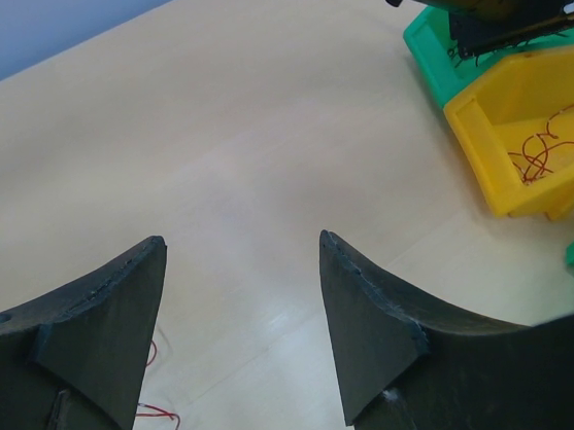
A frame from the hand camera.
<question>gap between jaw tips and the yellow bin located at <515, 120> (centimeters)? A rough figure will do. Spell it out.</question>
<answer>thirty-five centimetres</answer>
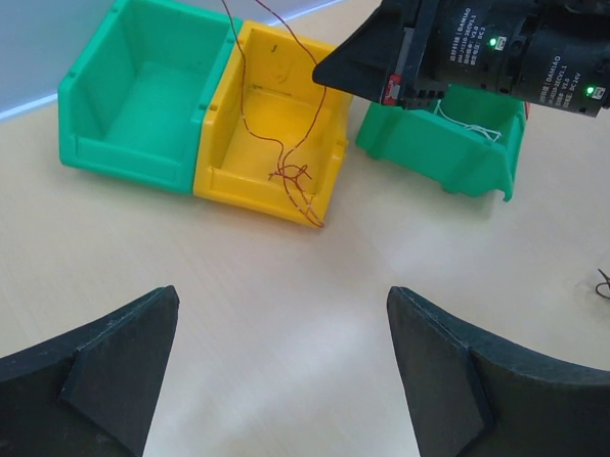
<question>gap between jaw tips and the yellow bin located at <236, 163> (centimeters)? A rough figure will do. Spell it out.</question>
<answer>twenty-nine centimetres</answer>
